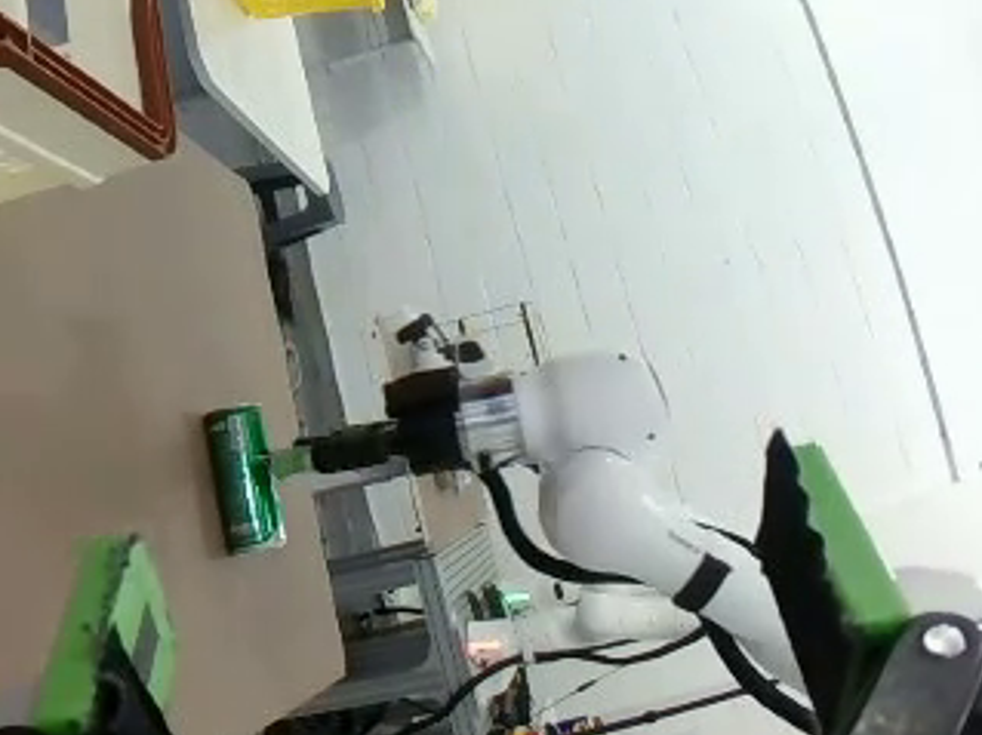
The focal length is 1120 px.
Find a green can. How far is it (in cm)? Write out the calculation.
Pixel: (238, 438)
Endpoints: (232, 411), (258, 550)
Size in pixels = sqrt((258 - 232)^2 + (550 - 411)^2) = 141 px
Actual size: about 12.8 cm
Distance from the camera = focal length * actual size / size in pixels = 1120 * 12.8 / 141 = 101.7 cm
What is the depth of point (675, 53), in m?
4.362
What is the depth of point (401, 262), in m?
4.642
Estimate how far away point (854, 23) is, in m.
4.146
